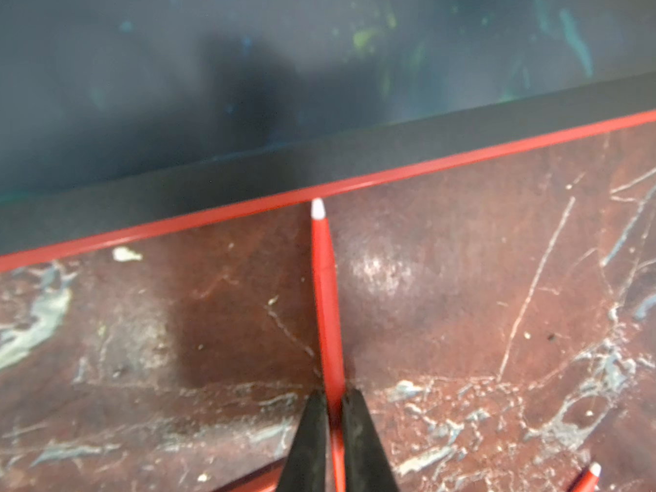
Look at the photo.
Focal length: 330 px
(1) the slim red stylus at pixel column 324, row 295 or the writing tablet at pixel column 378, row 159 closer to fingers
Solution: The slim red stylus.
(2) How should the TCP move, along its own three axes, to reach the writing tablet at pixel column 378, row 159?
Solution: Right 10 mm, up 66 mm and forward 11 mm.
